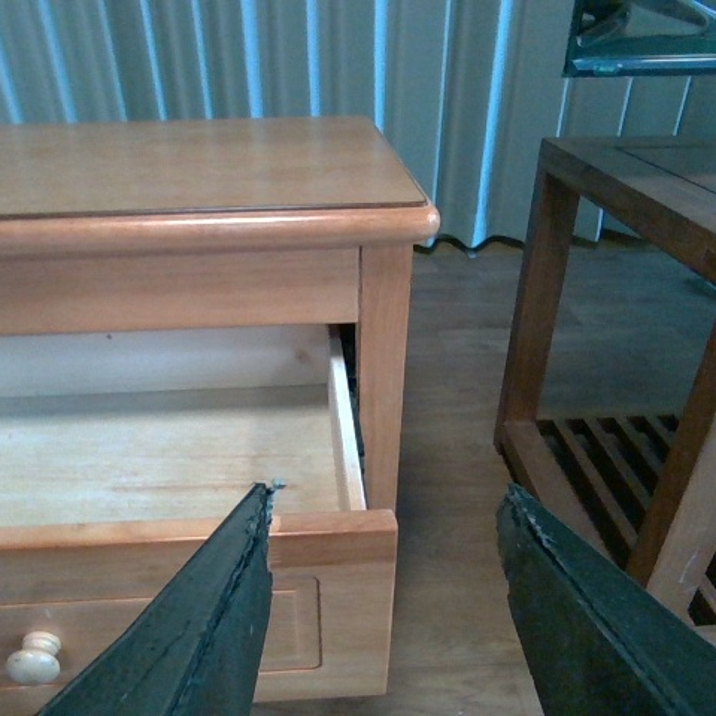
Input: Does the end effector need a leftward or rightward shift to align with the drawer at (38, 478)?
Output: Hmm, left.
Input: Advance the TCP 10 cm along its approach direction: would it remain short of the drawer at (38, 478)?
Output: yes
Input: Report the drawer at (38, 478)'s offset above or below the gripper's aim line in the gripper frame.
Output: The gripper should go 24.6 cm down.
